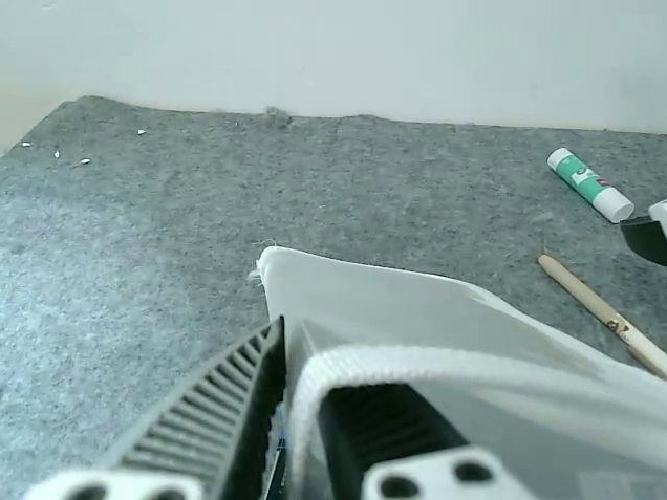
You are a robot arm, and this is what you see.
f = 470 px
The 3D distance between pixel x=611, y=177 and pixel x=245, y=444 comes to 43.5 centimeters.
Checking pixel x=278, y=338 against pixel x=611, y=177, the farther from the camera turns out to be pixel x=611, y=177.
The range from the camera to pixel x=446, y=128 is 47.9 centimeters.
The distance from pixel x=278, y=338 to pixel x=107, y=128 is 48.2 centimeters.
